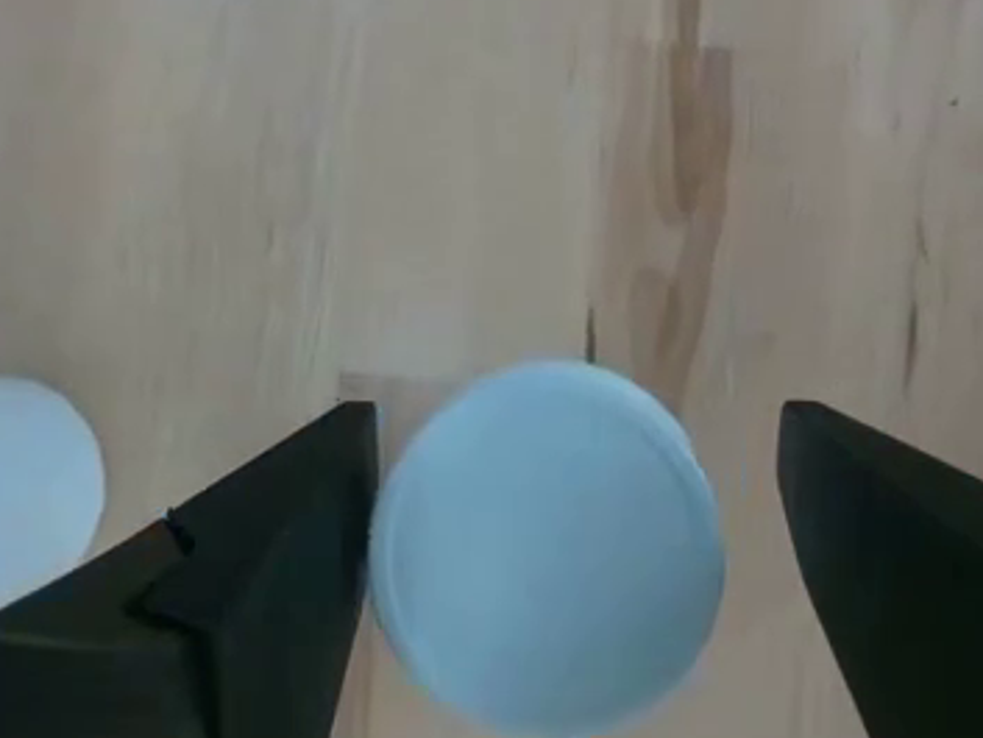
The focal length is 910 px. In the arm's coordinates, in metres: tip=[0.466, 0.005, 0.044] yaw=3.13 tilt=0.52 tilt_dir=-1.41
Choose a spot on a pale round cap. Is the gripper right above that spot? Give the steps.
Pale round cap: pixel (547, 541)
Where the gripper would land: (601, 447)
Gap right in the picture ≈ -0.005 m
Gap up in the picture ≈ -0.008 m
Picture right, in the arm's axes = (cos(yaw), sin(yaw)) = (cos(3.13), sin(3.13)) = (-1.000, 0.012)
Picture up, in the arm's axes = (-sin(yaw), cos(yaw)) = (-0.012, -1.000)
Move = gap right × picture right + gap up × picture up = -0.005 × (-1.000, 0.012) + (-0.008) × (-0.012, -1.000) = (0.005, 0.008) m
Target = tip + move = (0.466, 0.005) + (0.005, 0.008) = (0.471, 0.013) m
Length of the move = √(0.005² + 0.008²) = 0.009 m
Lined up (within 0.02 m)? 0.009 < 0.02, so yes
